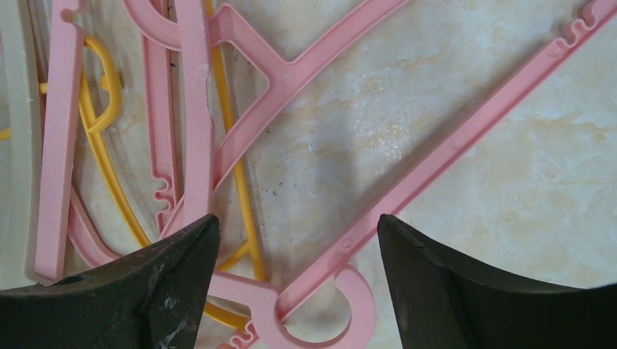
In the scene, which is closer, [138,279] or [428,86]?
[138,279]

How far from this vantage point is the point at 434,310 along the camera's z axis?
0.287 ft

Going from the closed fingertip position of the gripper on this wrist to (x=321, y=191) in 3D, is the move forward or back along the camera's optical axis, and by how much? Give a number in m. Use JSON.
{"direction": "forward", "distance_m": 0.069}

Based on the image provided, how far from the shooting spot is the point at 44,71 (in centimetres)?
20.0

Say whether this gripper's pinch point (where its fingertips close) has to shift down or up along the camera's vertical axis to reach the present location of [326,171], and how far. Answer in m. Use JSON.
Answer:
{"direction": "up", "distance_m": 0.024}

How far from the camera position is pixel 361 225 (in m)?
0.216

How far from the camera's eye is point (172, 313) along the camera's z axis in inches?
3.75

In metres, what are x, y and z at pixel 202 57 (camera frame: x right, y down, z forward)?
(-0.060, -0.067, 0.177)

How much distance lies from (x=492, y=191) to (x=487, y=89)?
69mm

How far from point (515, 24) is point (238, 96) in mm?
183

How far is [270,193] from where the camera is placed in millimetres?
219

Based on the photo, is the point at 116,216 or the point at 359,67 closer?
the point at 359,67

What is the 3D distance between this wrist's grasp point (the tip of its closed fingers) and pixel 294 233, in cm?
7.7

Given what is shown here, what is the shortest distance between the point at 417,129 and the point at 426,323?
0.469ft

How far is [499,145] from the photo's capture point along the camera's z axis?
208mm

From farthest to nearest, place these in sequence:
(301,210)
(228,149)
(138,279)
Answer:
(301,210), (228,149), (138,279)

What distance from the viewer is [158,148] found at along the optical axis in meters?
0.210

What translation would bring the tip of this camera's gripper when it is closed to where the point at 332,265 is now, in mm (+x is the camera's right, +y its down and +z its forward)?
(20, 38, 59)

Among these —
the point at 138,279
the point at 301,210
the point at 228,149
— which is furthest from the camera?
the point at 301,210

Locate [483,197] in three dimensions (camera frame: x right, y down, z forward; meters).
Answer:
(0.120, 0.014, 0.214)

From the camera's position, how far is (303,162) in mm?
215

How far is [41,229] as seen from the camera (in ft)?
0.669

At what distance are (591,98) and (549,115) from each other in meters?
0.027

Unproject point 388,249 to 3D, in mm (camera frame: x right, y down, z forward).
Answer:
(34, 31, 133)

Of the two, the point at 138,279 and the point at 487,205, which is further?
the point at 487,205

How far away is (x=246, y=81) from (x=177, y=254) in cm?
14.0

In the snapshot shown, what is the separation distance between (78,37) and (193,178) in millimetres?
105
